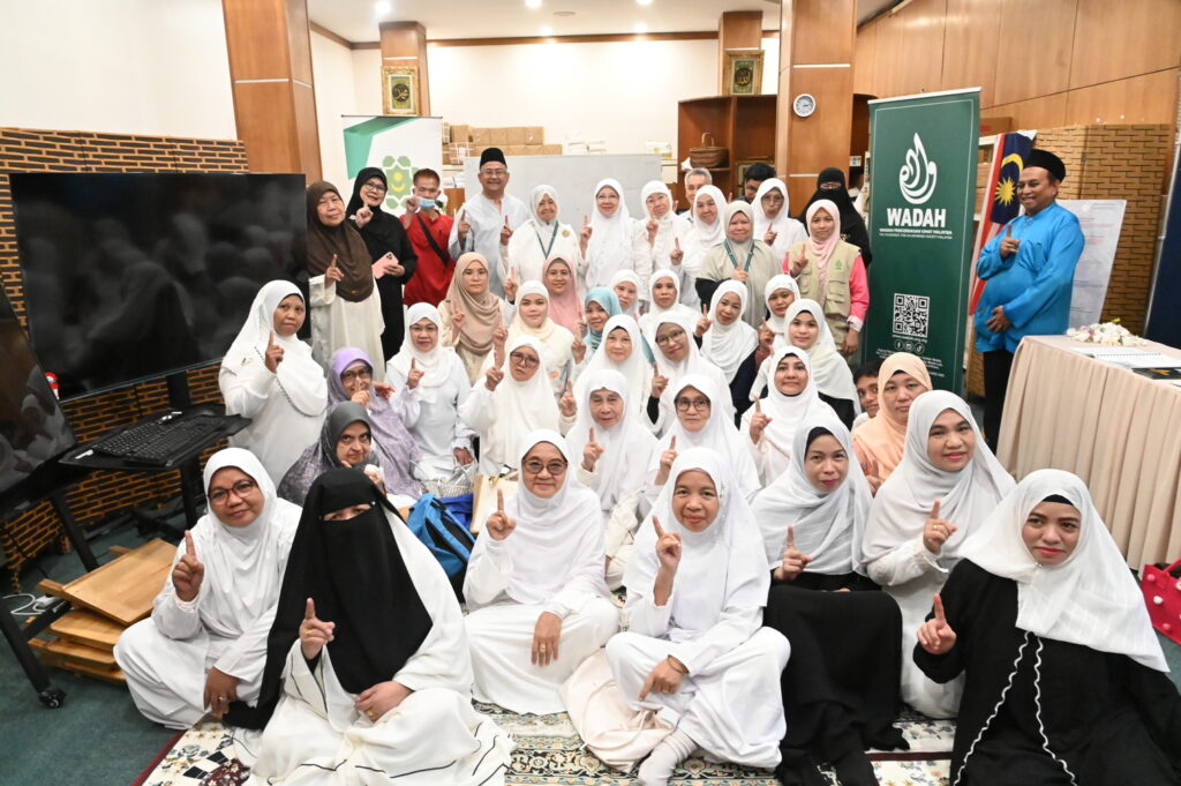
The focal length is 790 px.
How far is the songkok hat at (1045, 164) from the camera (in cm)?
392.0
